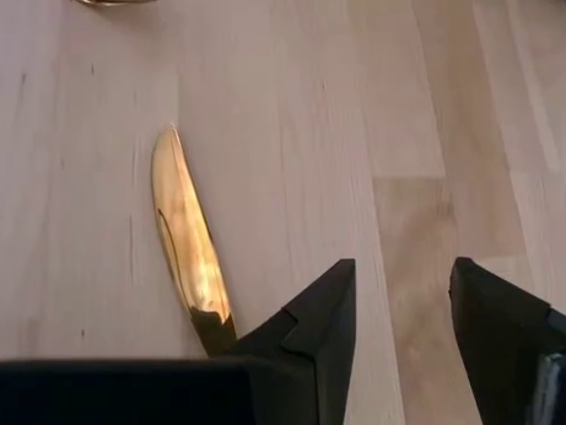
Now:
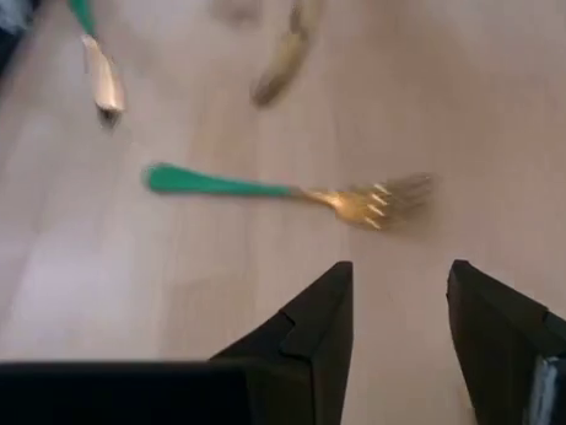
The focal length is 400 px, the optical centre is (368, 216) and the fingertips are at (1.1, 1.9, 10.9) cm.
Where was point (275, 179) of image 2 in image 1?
out of view
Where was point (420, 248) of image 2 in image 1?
[140, 42]
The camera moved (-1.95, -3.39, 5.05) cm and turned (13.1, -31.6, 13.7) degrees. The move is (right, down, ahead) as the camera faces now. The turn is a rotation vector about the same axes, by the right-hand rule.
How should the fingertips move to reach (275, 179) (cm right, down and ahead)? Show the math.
Match in image 1: out of view, so can't triangulate
Depth by eye ~ 21.7 cm
Right of the camera = (x - centre x) * depth / focal length = (275 - 368) * 21.7 / 400 = -5.0 cm
Down from the camera = (y - centre y) * depth / focal length = (179 - 216) * 21.7 / 400 = -2.0 cm
From the fingertips = (right, down, depth) - fingertips = (-5.0, -2.0, 21.7) - (1.1, 1.9, 10.9) = (-6.1, -3.9, 10.8) cm
Between the fingers? no
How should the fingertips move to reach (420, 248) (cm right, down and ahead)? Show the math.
Match in image 1: (140, 42)
Lens distortion: small
Without the rotation = (140, 42) rotated by (-13.1, 31.6, -13.7) degrees = (368, 183)
Parallax in y = 183 - 248 = -65 px
Pixels from centre = 183 - 216 = -33 px
Depth = (focal length * move down - pixels from centre * move ahead) / parallax = (400 * (-3.39) - (-33) * 5.05) / (-65) = (-1356 - (-166.65)) / (-65) = -1189.35 / (-65) = 18.3 cm
Right of the camera = (x - centre x) * depth / focal length = (420 - 368) * 18.3 / 400 = 2.4 cm
Down from the camera = (y - centre y) * depth / focal length = (248 - 216) * 18.3 / 400 = 1.5 cm
From the fingertips = (right, down, depth) - fingertips = (2.4, 1.5, 18.3) - (1.1, 1.9, 10.9) = (1.3, -0.4, 7.4) cm
Between the fingers? no
